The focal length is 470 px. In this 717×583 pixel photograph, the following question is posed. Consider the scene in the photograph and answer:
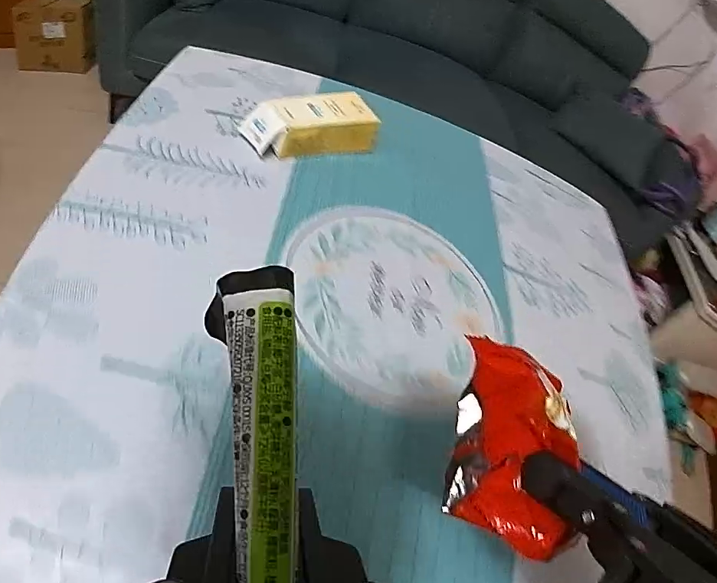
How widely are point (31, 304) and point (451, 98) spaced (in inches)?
55.62

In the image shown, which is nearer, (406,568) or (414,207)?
(406,568)

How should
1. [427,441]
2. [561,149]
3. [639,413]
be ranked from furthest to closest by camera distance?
[561,149] > [639,413] > [427,441]

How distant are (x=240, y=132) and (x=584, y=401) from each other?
42.9 centimetres

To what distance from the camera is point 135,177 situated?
1.229 feet

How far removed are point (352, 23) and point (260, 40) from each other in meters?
0.57

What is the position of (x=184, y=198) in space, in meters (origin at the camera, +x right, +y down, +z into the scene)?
(-0.143, -0.083, 0.378)

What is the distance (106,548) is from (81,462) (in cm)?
5.4

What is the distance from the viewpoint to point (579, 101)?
1.54m

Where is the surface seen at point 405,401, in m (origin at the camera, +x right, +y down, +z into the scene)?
(0.035, 0.078, 0.335)

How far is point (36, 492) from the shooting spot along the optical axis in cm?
20.4

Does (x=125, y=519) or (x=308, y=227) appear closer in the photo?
(x=125, y=519)

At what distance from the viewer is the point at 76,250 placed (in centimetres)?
31.0

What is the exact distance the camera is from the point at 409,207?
0.47 metres

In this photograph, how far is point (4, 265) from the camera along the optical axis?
3.150 ft

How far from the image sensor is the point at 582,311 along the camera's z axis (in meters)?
0.49

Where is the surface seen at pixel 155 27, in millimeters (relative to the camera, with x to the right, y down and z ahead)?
(-532, -816, 1148)

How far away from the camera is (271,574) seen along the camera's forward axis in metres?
0.07

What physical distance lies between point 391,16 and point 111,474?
1803mm

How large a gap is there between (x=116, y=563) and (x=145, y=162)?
337 mm

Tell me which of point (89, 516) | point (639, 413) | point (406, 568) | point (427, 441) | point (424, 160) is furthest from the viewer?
point (424, 160)

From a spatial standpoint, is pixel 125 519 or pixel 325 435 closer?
pixel 125 519

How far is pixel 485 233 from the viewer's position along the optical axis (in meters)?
0.50
